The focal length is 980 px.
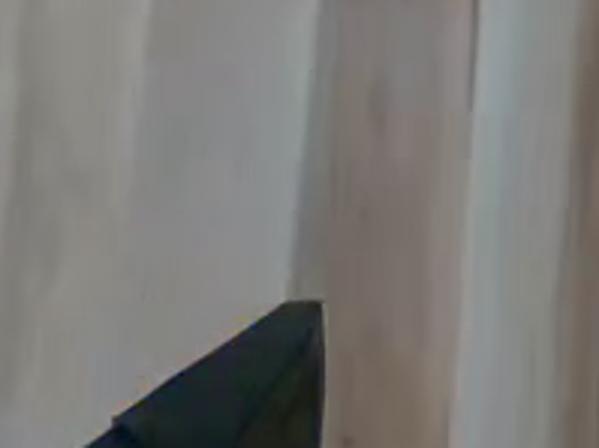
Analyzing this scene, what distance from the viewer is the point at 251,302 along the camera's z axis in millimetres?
255

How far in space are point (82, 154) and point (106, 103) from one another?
1.5 cm

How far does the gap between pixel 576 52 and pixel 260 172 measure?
0.309 feet

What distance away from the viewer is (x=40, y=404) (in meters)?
0.251

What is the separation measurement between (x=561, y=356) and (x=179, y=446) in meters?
0.197

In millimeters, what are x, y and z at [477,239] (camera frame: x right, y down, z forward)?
(48, 4, 258)

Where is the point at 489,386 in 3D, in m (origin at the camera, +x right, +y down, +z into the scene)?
(0.050, 0.042, 0.252)

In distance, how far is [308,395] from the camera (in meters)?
0.092

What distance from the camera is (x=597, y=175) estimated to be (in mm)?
260

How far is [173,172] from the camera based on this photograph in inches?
10.24

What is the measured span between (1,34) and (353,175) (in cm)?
9.9

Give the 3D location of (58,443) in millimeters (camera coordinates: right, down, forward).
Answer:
(-57, 53, 250)

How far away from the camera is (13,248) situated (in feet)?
0.843

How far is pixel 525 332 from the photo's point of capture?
0.833 ft

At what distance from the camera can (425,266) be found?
0.841 feet

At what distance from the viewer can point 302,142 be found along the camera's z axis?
0.857 feet

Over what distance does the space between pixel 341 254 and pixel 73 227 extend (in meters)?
0.068
